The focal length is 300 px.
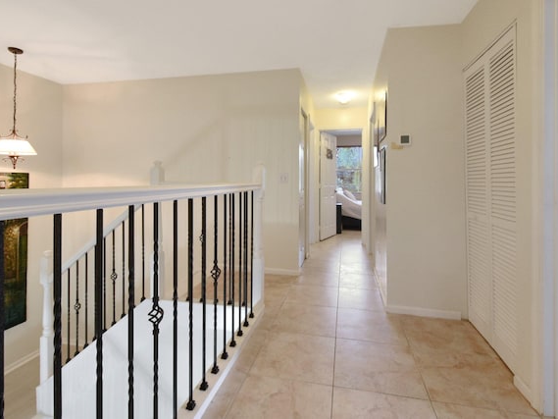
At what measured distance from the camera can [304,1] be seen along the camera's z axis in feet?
7.34

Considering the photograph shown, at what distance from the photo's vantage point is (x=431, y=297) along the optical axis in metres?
2.35

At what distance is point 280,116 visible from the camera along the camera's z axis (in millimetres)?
3507

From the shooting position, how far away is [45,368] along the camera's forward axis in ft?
6.95

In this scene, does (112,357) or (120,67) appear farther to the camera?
(120,67)

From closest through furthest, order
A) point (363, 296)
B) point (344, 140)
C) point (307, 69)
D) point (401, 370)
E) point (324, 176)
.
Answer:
1. point (401, 370)
2. point (363, 296)
3. point (307, 69)
4. point (324, 176)
5. point (344, 140)

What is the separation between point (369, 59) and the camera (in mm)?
3195

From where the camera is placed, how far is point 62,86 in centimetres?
417

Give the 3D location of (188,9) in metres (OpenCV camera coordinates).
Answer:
(-0.72, -1.60, 2.39)

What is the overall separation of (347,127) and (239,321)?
4127 mm

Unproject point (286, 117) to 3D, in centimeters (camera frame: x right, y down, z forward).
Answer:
(10, -109, 349)

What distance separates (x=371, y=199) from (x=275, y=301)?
8.10 feet

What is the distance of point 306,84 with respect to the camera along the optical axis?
156 inches

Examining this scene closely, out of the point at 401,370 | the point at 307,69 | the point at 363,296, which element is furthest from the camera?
the point at 307,69

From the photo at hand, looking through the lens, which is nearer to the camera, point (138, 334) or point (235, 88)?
point (138, 334)

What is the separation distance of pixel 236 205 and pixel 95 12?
209 cm

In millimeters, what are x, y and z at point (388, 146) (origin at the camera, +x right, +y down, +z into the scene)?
(922, -526, 2451)

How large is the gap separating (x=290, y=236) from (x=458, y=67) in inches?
89.7

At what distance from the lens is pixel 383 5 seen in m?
2.22

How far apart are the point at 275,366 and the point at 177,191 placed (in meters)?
1.20

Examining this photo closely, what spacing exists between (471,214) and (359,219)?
16.2ft

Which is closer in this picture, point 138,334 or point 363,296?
point 138,334

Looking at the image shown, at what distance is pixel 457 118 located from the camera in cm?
223
